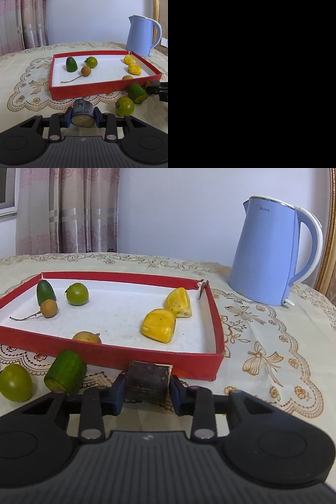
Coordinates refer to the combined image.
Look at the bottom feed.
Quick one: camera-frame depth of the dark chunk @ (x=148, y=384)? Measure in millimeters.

Approximately 144 mm

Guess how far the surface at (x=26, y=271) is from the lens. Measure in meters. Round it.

Approximately 0.42 m

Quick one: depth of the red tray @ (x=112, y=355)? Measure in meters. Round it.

Approximately 0.17 m

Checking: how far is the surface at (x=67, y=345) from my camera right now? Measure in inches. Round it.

Approximately 7 in

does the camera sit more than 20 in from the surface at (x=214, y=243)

Yes

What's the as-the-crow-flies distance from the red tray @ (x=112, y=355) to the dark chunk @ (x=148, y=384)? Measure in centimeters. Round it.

Approximately 5 cm

